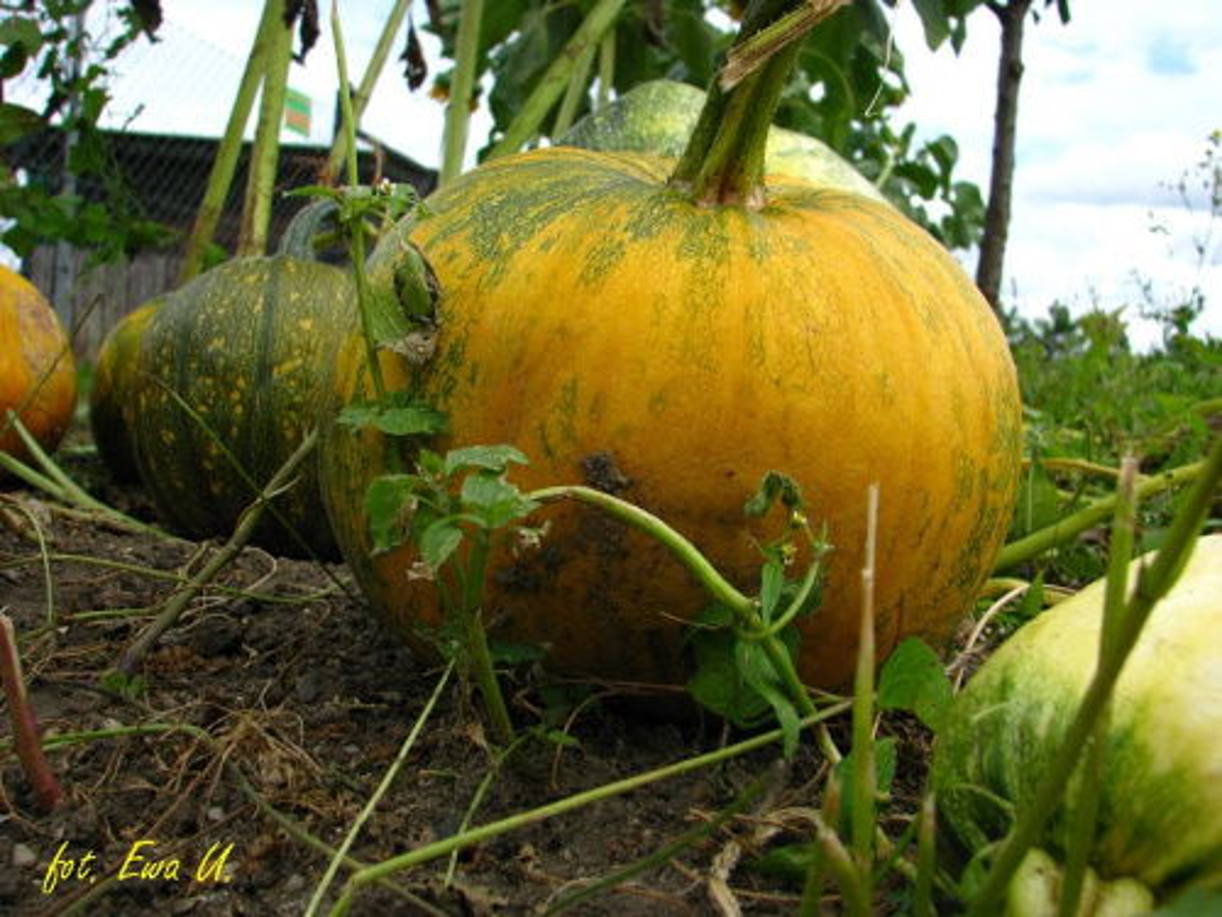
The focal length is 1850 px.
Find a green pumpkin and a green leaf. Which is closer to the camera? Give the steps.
Green pumpkin: at (240, 390), depth ≈ 135.7 cm
Green leaf: at (768, 690), depth ≈ 73.8 cm
Depths: 73.8 < 135.7
Closer to the camera: green leaf
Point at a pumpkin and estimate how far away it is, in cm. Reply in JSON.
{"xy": [692, 399], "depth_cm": 81.5}
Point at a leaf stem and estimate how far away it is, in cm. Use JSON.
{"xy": [700, 573], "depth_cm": 71.1}
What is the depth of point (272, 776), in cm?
80.7
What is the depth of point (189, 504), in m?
1.41
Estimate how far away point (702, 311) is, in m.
0.82
